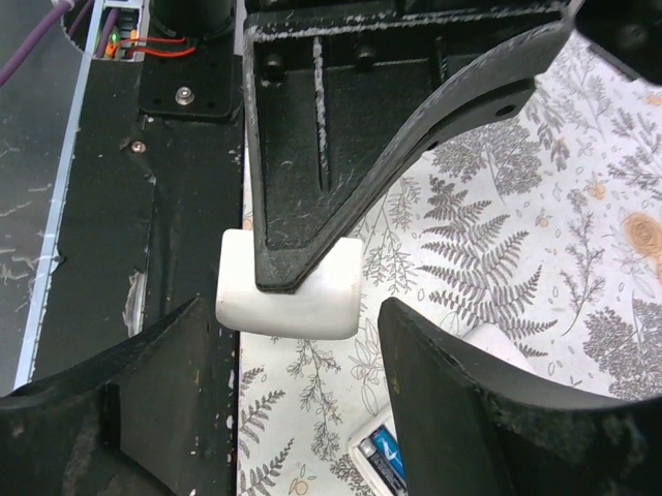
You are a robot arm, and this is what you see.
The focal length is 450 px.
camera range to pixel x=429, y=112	14 centimetres
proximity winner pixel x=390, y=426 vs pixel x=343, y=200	pixel x=343, y=200
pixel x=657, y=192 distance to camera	41 centimetres
